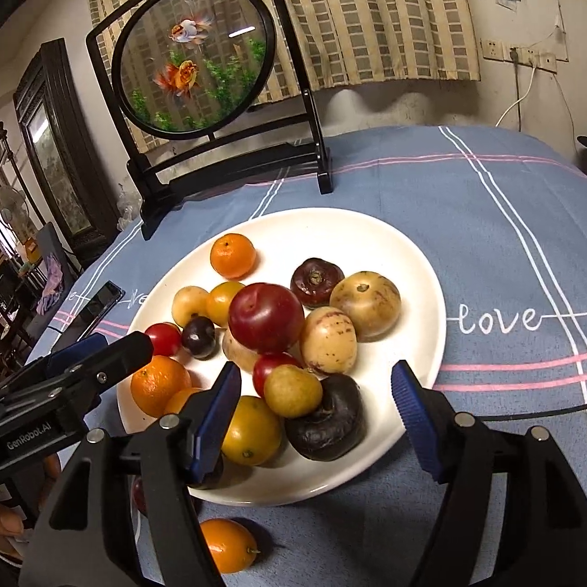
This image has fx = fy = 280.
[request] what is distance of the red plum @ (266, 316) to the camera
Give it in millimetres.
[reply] 134
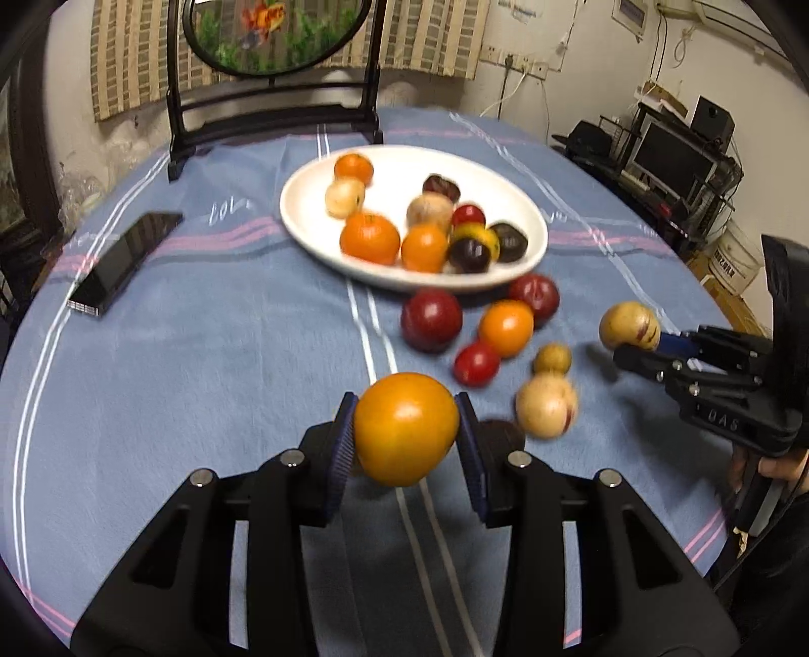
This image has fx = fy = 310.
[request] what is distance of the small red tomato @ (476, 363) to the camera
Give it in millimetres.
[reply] 174
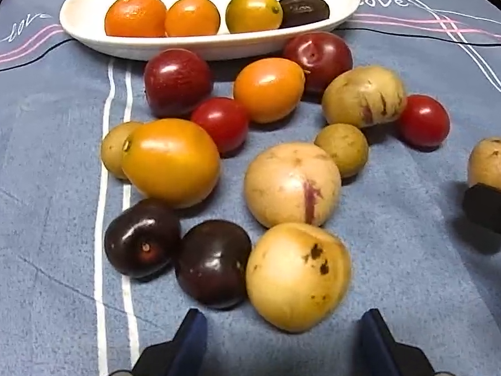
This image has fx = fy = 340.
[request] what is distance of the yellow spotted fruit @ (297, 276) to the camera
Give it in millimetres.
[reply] 102
